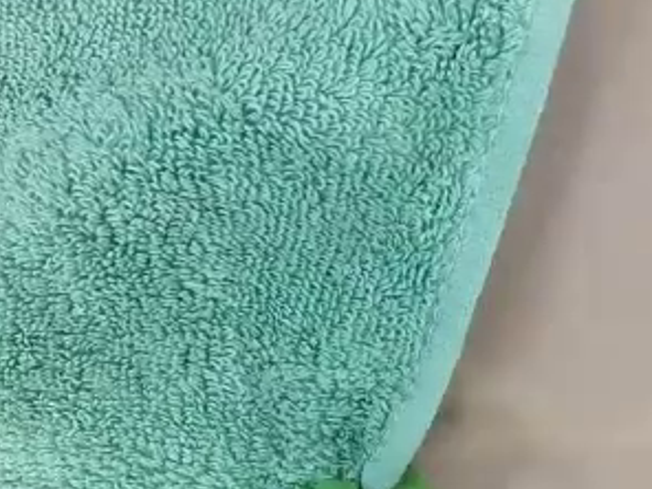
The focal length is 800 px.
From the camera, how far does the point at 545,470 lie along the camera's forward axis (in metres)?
0.151

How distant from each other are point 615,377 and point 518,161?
0.160 ft

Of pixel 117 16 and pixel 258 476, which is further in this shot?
pixel 258 476

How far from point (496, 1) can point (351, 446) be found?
8.2 cm

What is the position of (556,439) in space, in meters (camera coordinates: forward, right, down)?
(0.149, 0.045, 0.038)

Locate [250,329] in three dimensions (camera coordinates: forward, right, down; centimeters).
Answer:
(13.8, -1.3, 1.5)

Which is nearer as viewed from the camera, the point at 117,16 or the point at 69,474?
the point at 117,16

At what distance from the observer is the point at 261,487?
146 millimetres

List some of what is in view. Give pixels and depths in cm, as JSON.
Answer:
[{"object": "towel", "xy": [109, 133], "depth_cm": 13.0}]

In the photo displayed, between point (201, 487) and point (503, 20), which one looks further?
point (201, 487)

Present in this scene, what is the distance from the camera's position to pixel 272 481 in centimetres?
14.5

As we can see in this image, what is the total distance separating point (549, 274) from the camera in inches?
5.52

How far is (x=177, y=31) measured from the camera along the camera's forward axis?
12.5 centimetres

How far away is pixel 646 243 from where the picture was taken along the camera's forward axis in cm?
13.8

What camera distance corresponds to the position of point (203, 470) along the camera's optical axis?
0.146 m

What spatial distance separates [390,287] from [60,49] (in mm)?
69

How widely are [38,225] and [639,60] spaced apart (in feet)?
0.356

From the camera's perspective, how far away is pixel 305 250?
0.134m
